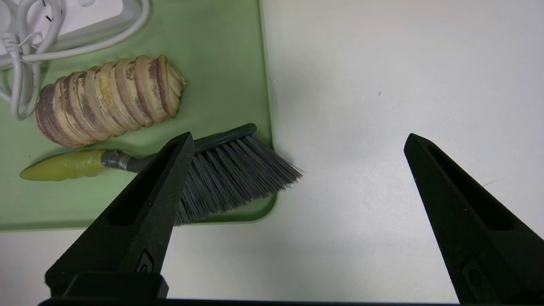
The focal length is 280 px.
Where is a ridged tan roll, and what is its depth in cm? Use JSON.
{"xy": [114, 99], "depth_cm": 25.0}
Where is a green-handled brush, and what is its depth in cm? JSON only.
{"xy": [239, 172], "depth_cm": 24.5}
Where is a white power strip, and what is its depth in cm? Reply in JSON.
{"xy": [97, 18], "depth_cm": 25.2}
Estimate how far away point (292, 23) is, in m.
0.262
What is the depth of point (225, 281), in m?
0.311
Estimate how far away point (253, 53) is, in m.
0.269
